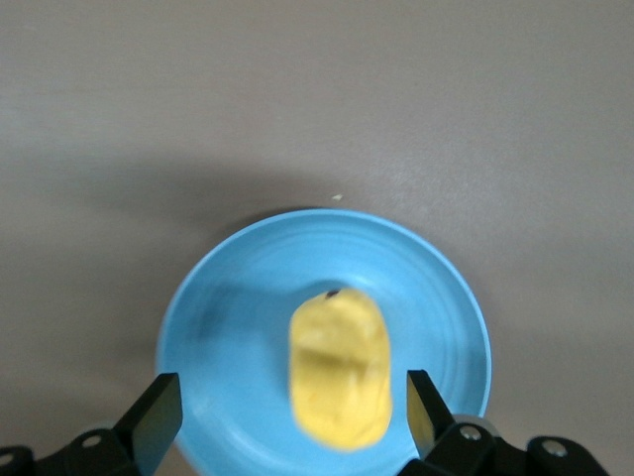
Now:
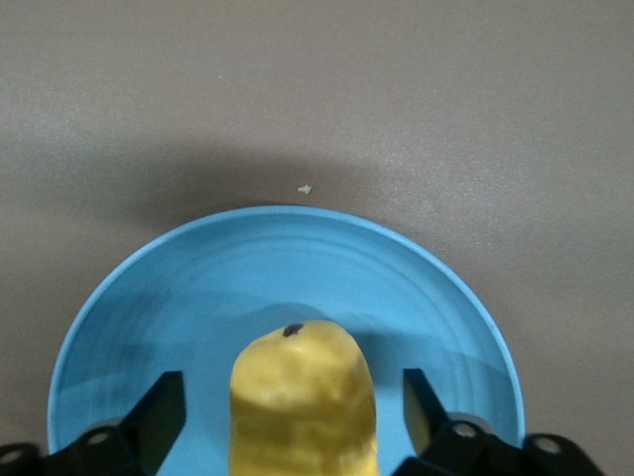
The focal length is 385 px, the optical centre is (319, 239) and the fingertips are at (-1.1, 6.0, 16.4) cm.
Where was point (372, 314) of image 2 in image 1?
[387, 288]
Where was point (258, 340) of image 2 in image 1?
[306, 302]
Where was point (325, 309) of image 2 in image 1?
[352, 283]
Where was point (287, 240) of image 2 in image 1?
[325, 233]
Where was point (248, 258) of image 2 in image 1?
[295, 246]
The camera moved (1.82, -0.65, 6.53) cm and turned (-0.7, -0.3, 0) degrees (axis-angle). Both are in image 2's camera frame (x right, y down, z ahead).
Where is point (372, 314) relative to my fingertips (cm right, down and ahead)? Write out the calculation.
In image 1: (387, 288)
Lens distortion: small
Without the rotation = (387, 288) rotated by (0.7, 0.3, 0) degrees = (389, 283)
Disparity in y = 283 - 314 = -31 px
Pixels from centre = 283 - 239 = 44 px
Depth = (focal length · move down - pixels from centre · move ahead) / disparity = (385 · (-0.65) - 44 · 6.53) / (-31) = (-250.25 - 287.32) / (-31) = -537.57 / (-31) = 17.3 cm
Right of the camera = (x - centre x) · depth / focal length = (372 - 319) · 17.3 / 385 = 2.4 cm
Down from the camera = (y - centre y) · depth / focal length = (314 - 239) · 17.3 / 385 = 3.4 cm
From the fingertips = (right, down, depth) - fingertips = (2.4, 3.4, 17.3) - (-1.1, 6.0, 16.4) = (3.5, -2.6, 0.9) cm
Between the fingers? no
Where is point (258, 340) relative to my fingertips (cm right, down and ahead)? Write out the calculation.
In image 1: (306, 302)
Lens distortion: small
Without the rotation = (306, 302) rotated by (0.7, 0.3, 0) degrees = (308, 297)
Disparity in x = 308 - 258 = 50 px
Pixels from centre = 308 - 319 = -11 px
Depth = (focal length · move right - pixels from centre · move ahead) / disparity = (385 · 1.82 - (-11) · 6.53) / 50 = (700.7 - (-71.83)) / 50 = 772.53 / 50 = 15.5 cm
Right of the camera = (x - centre x) · depth / focal length = (258 - 319) · 15.5 / 385 = -2.5 cm
Down from the camera = (y - centre y) · depth / focal length = (340 - 239) · 15.5 / 385 = 4.1 cm
From the fingertips = (right, down, depth) - fingertips = (-2.5, 4.1, 15.5) - (-1.1, 6.0, 16.4) = (-1.4, -1.9, -0.9) cm
Between the fingers? no
